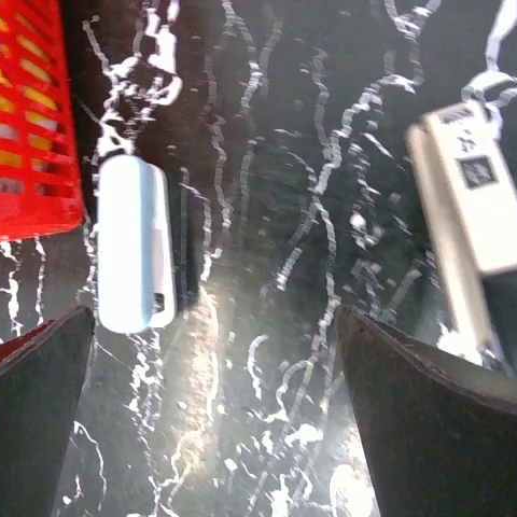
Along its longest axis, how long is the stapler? 10.3 centimeters
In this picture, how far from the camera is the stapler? 23.9 centimeters
